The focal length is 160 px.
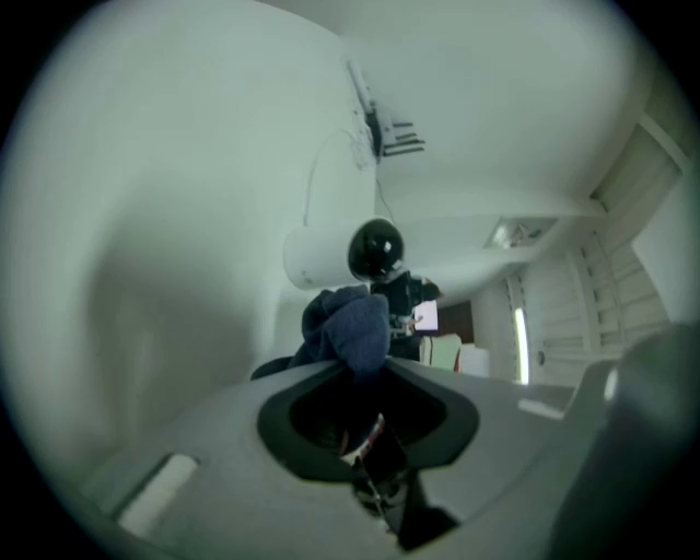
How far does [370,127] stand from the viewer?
543 mm

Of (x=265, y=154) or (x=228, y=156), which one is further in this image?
(x=265, y=154)

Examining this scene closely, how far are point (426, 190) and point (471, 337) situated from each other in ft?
12.002

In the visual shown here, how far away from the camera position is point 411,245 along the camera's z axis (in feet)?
4.671

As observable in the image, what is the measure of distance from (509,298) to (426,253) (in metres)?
2.410

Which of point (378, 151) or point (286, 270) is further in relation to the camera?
point (378, 151)

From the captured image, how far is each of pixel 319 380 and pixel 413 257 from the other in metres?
1.692

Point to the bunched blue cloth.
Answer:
[351,329]

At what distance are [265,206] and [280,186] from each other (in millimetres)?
32

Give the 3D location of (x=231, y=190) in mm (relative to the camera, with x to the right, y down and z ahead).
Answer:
(-96, -67, 101)

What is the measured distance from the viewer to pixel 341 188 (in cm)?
28.8

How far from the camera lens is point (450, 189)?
1004mm

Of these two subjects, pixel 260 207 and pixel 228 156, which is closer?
pixel 228 156

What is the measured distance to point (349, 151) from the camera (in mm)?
333

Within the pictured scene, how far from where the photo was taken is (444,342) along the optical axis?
1.102 m

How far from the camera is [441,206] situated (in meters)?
1.034

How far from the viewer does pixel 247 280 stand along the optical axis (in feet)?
0.395

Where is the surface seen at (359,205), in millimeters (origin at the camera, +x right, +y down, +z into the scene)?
(9, -180, 386)
